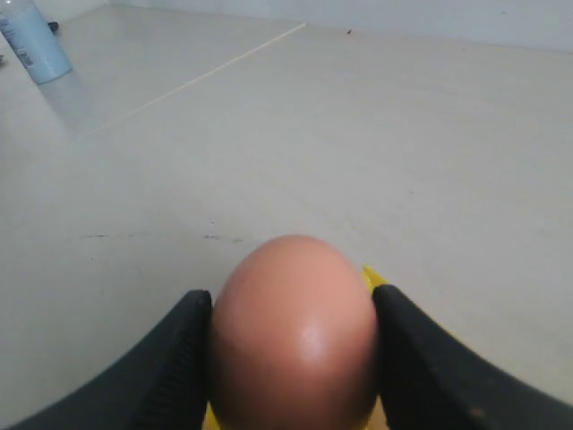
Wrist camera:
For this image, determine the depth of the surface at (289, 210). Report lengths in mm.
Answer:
approx. 335 mm
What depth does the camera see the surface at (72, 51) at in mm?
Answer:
approx. 1112 mm
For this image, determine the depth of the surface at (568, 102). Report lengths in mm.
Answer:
approx. 337 mm
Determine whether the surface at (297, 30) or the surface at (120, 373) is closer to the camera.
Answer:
the surface at (120, 373)
